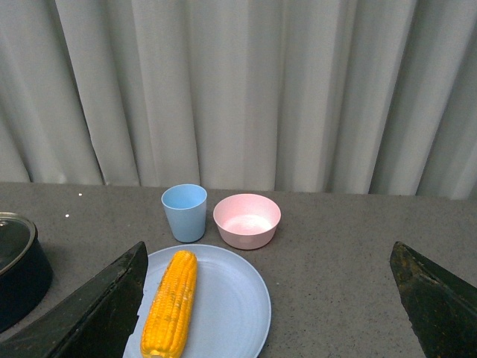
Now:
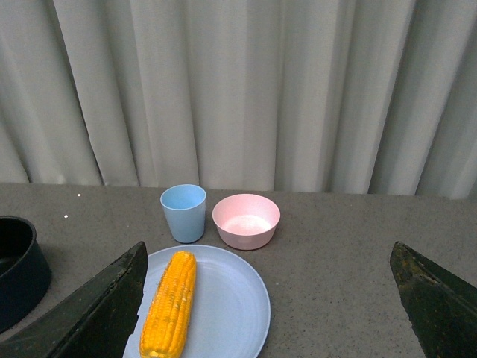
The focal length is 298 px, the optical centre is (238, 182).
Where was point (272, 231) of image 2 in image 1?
[273, 231]
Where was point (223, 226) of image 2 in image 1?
[223, 225]
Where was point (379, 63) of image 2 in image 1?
[380, 64]
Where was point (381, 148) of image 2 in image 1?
[381, 148]
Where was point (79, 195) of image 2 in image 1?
[80, 194]
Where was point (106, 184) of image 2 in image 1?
[108, 184]
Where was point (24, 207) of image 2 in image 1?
[25, 206]
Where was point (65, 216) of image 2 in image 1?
[67, 215]
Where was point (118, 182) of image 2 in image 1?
[118, 181]
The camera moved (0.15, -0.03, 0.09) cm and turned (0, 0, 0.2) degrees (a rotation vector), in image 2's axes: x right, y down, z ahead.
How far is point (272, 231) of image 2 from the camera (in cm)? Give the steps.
Match in image 1: (273, 231)
Lens distortion: small
Without the rotation = (273, 231) rotated by (0, 0, -0.2) degrees = (273, 231)
Parallax in x = 273 - 272 = 1 px, too small to triangulate
Depth by eye ≈ 50.2 cm
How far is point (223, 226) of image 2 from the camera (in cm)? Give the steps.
Match in image 1: (223, 225)
Lens distortion: small
Without the rotation = (223, 225) rotated by (0, 0, -0.2) degrees = (223, 225)
Parallax in y = 225 - 226 = -1 px, too small to triangulate
Depth by eye ≈ 55.3 cm
